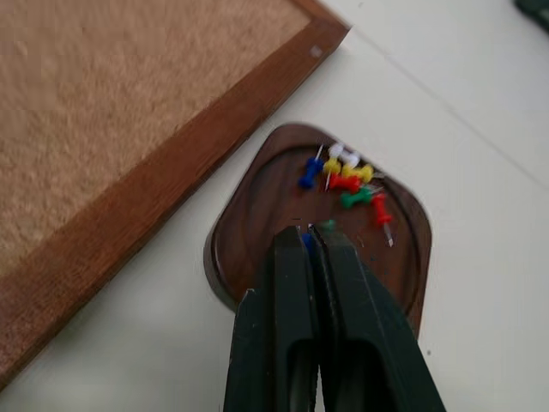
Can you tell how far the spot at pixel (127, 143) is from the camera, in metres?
I'd estimate 0.115 metres.
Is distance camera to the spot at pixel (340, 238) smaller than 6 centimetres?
No.
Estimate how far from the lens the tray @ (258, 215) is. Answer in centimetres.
Its depth is about 12.5 centimetres.
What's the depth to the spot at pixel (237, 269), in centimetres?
That's 11.2 centimetres.
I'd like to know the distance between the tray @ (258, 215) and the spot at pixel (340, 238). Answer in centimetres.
approx 4.7 centimetres
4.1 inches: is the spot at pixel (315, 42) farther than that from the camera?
Yes.
